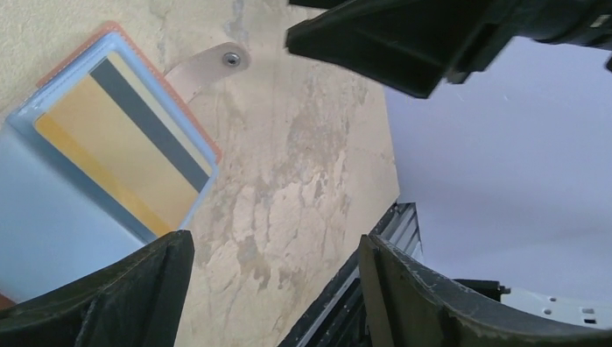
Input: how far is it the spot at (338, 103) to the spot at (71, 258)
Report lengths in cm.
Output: ~34 cm.
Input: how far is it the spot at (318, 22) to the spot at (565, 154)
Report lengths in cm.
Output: ~53 cm.
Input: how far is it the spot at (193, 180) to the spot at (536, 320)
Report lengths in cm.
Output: ~18 cm.
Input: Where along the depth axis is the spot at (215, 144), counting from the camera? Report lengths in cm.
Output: ~26 cm.
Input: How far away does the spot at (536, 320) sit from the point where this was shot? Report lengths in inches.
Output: ~3 in.
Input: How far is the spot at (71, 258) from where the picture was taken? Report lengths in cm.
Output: ~16 cm.
